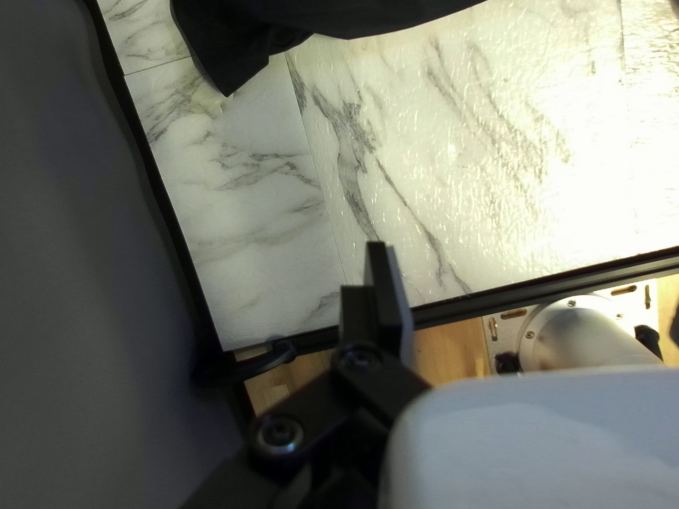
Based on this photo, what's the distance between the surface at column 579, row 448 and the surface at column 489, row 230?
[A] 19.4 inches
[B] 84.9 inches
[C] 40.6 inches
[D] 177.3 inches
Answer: [A]
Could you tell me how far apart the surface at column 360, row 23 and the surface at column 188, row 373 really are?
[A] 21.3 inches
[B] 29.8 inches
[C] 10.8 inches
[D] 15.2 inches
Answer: [D]
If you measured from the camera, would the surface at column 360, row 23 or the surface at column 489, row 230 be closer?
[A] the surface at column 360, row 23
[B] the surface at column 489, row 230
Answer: [A]
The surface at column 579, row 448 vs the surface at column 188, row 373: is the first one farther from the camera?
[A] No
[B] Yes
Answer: [A]
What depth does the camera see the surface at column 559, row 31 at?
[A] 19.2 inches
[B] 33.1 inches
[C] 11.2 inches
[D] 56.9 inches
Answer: [A]
